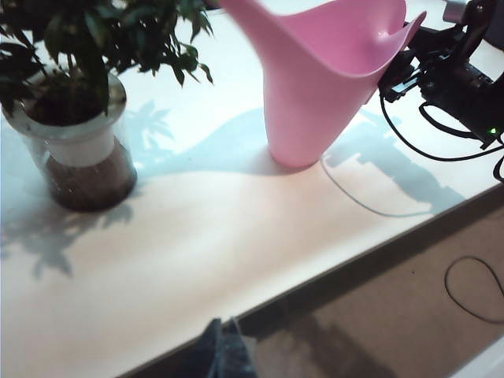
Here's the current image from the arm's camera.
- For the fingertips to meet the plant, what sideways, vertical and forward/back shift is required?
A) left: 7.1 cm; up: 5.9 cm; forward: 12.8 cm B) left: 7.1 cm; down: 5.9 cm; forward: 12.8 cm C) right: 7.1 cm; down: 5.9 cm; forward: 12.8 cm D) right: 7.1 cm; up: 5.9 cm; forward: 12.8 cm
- A
